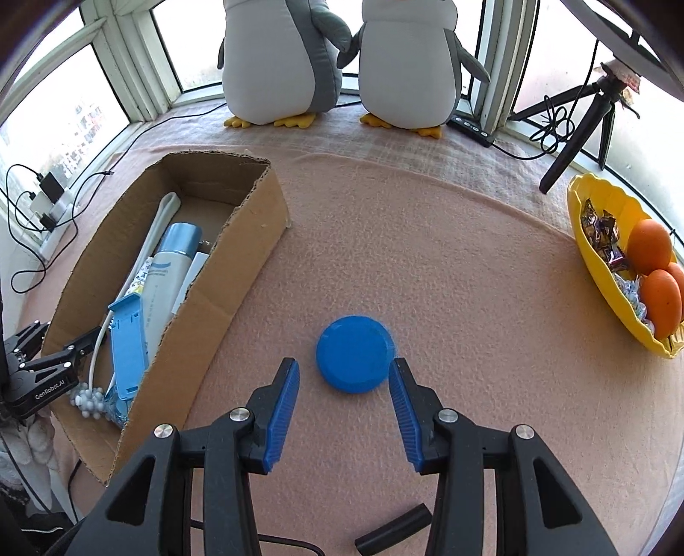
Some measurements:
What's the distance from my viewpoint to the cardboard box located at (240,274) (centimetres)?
~17.1 centimetres
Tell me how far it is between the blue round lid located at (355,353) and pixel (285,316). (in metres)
~0.060 metres
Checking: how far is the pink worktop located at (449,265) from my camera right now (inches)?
~7.7 inches
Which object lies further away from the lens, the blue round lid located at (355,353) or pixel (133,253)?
pixel (133,253)
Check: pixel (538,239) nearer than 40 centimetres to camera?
yes
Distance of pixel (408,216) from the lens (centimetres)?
~21.6 centimetres
